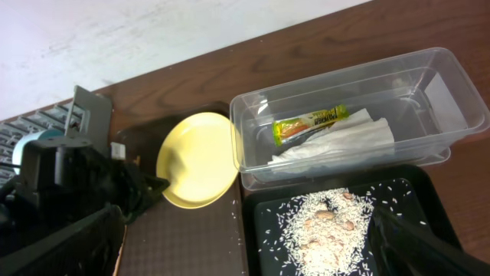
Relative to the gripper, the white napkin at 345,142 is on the right.
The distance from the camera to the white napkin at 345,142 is 40.1 cm.
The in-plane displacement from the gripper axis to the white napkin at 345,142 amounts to 16.5 cm to the right and 10.3 cm down.
